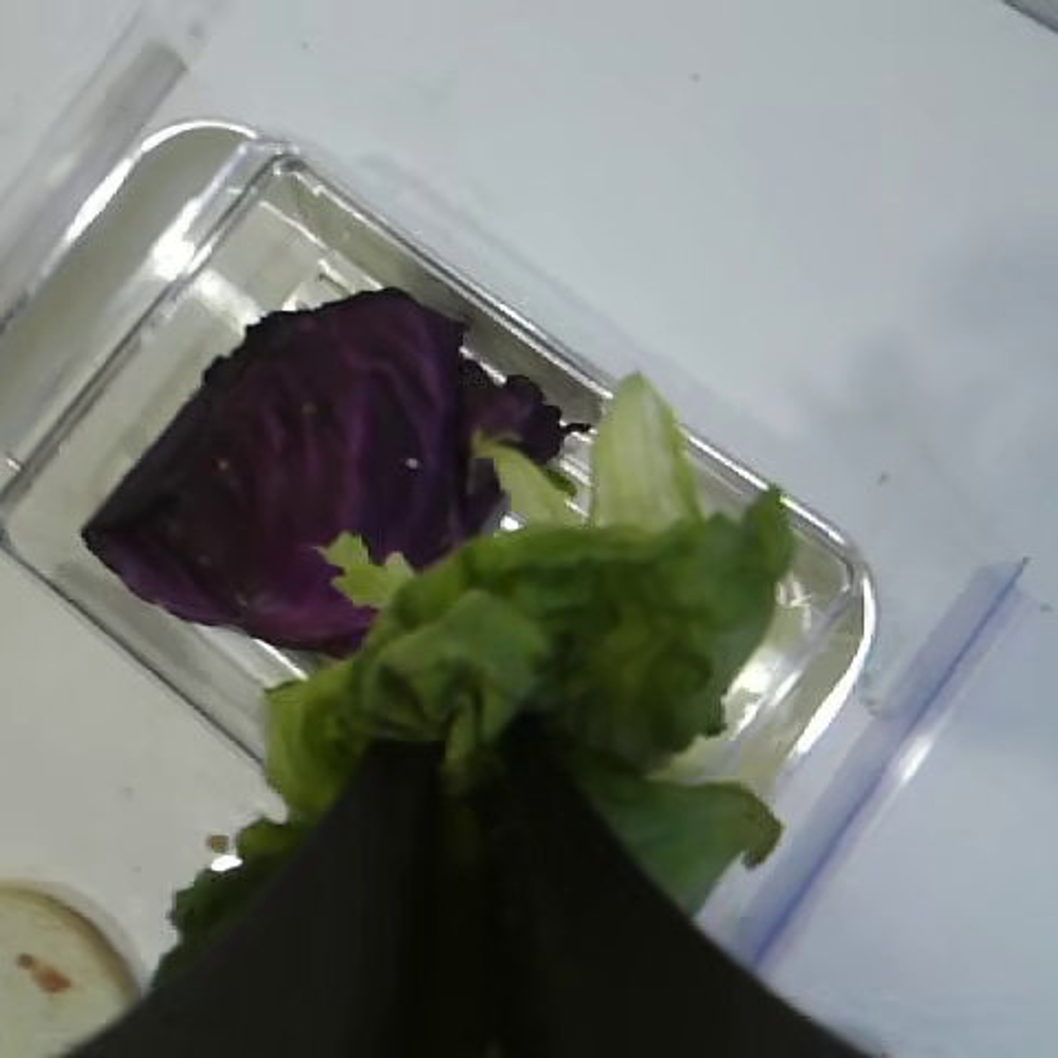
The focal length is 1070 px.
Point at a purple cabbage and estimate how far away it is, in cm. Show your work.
Location: (333, 428)
Edge pixels: (178, 615), (464, 330)
Span in pixels = sqrt((464 - 178)^2 + (615 - 330)^2) = 404 px
Actual span ≈ 11.8 cm
Distance from the camera = focal length * actual span / span in pixels = 1070 * 11.8 / 404 = 31.3 cm
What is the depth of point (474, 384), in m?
0.30
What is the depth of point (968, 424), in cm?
31.4
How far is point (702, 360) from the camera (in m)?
0.32
